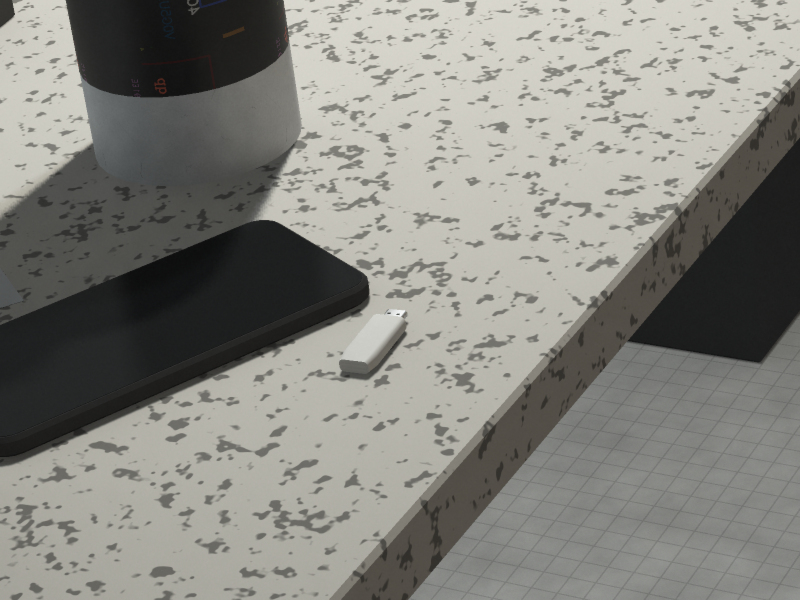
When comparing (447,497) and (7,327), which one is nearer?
(447,497)

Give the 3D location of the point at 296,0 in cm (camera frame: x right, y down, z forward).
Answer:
(-4.8, -14.0, 126.2)

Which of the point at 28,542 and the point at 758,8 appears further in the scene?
the point at 758,8

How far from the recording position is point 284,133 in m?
1.117

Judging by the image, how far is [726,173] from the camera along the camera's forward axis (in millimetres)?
1071

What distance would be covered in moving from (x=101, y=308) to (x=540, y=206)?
6.96 inches

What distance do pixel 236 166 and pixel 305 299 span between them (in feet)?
0.429

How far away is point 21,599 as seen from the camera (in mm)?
856

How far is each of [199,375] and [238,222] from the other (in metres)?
0.118

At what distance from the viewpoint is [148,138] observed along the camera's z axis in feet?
3.595

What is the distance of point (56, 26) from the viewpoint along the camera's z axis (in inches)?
49.92

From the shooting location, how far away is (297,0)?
1261mm

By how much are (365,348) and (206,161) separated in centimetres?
17.3

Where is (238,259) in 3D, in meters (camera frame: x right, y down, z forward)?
(-0.061, -0.015, 1.023)

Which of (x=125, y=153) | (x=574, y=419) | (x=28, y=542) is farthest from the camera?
(x=574, y=419)

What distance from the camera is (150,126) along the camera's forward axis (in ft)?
3.584

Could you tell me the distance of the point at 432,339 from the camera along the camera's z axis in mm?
970
